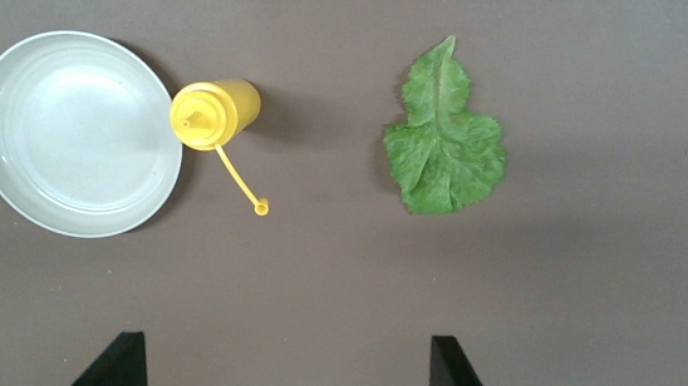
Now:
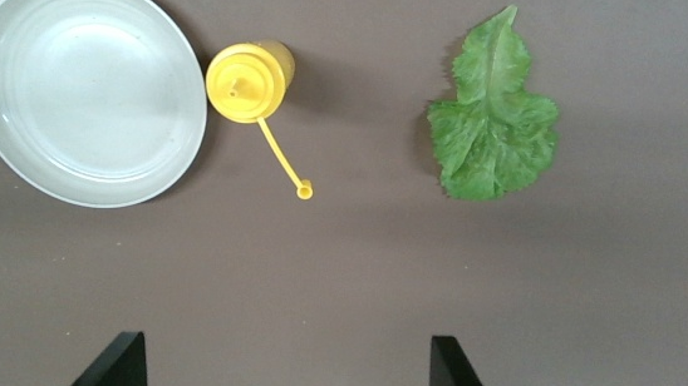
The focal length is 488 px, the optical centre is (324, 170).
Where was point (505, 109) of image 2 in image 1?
[452, 128]
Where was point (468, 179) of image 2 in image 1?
[426, 195]
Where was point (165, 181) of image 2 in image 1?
[148, 210]
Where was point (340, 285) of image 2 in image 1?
[317, 302]
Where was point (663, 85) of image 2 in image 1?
[599, 99]
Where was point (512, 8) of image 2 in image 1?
[451, 38]
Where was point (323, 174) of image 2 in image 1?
[293, 197]
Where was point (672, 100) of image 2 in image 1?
[609, 113]
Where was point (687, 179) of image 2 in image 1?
[633, 185]
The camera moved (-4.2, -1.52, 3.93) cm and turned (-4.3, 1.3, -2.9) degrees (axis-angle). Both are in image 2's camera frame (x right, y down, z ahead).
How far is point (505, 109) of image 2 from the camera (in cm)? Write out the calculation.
Match in image 1: (452, 128)
Lens distortion: small
Corrected for the turn = (452, 128) rotated by (4.3, -1.3, 2.9) degrees = (444, 97)
Shift in x = 444 - 505 = -61 px
Pixels from centre = 444 - 324 = 120 px
Depth = (focal length · move right - pixels from centre · move ahead) / shift = (488 · (-4.2) - 120 · 3.93) / (-61) = (-2049.6 - 471.6) / (-61) = -2521.2 / (-61) = 41.3 cm
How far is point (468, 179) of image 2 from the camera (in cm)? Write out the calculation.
Match in image 1: (426, 195)
Lens distortion: small
Corrected for the turn = (426, 195) rotated by (4.3, -1.3, 2.9) degrees = (414, 163)
Shift in x = 414 - 468 = -54 px
Pixels from centre = 414 - 324 = 90 px
Depth = (focal length · move right - pixels from centre · move ahead) / shift = (488 · (-4.2) - 90 · 3.93) / (-54) = (-2049.6 - 353.7) / (-54) = -2403.3 / (-54) = 44.5 cm
